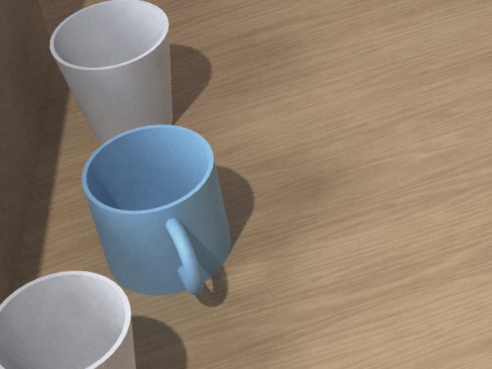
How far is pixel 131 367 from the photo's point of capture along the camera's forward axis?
2.217 ft

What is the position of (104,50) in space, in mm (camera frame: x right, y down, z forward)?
(-113, -107, 927)

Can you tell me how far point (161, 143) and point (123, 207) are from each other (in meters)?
0.058

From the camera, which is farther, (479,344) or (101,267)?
(101,267)

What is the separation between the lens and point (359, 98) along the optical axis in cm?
91.9

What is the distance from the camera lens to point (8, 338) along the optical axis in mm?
686

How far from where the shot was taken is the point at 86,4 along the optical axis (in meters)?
1.081

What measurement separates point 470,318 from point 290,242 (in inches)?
5.55

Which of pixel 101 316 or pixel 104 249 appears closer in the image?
pixel 101 316

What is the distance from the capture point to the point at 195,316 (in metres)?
0.772

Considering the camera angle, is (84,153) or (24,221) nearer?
(24,221)

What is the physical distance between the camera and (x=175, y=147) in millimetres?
812

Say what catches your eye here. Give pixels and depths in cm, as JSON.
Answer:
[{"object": "mug", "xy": [165, 231], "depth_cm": 75.2}]

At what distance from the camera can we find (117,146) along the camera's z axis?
0.804 meters

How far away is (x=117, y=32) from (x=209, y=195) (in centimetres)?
21.8

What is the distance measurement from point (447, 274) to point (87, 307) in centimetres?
23.8

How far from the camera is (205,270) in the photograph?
789 millimetres

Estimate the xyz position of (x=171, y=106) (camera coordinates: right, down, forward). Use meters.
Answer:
(-0.059, -0.062, 0.921)
